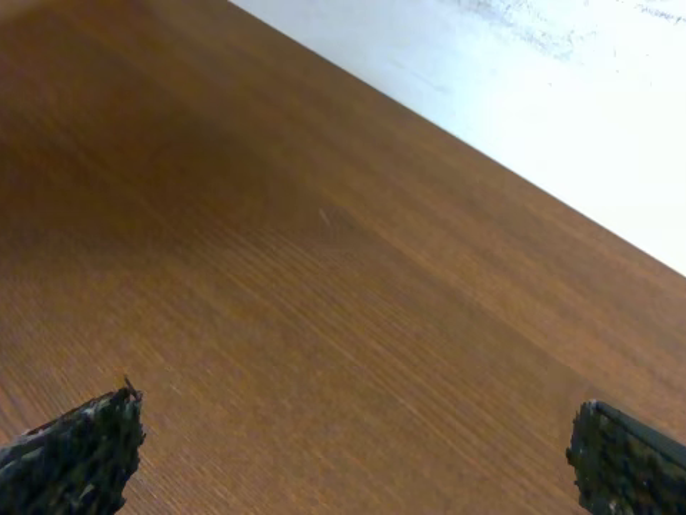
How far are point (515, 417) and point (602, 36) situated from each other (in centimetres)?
27.6

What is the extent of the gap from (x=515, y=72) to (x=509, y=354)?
231mm

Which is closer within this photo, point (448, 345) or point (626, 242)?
point (448, 345)

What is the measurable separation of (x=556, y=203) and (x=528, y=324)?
0.449 ft

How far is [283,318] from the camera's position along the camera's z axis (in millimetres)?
336

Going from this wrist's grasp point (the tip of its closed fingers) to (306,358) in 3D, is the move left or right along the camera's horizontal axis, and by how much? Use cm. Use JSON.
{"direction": "left", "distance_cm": 2.8}

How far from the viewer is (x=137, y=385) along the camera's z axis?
30.1cm

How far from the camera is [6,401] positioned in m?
0.288

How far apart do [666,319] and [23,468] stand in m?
0.434

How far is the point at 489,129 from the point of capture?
0.431 metres

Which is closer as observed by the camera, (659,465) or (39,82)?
(659,465)

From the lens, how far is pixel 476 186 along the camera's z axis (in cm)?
42.6

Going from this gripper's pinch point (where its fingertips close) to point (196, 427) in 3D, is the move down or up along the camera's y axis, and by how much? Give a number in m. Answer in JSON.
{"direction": "down", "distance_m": 0.071}

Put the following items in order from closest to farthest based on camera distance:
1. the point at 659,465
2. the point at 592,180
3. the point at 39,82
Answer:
1. the point at 659,465
2. the point at 592,180
3. the point at 39,82

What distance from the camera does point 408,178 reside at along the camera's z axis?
42.3 cm

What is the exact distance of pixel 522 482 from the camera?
0.289m

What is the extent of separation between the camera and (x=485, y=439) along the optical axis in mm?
302

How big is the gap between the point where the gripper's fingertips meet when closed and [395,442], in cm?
22.0

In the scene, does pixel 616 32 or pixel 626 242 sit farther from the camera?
pixel 626 242

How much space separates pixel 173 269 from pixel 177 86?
0.209 meters

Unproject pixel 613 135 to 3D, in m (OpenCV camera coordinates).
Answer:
(0.217, -0.098, 0.359)

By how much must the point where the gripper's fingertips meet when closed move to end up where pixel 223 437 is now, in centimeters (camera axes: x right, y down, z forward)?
(-7.7, 7.7, 19.4)

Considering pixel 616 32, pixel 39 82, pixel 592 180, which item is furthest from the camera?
pixel 39 82

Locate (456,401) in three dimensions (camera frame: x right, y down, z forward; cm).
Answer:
(7.8, 9.8, 31.4)

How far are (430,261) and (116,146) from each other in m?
0.285

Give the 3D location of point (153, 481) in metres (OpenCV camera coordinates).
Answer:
(-0.109, 0.130, 0.273)

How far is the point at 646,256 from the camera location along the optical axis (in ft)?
1.314
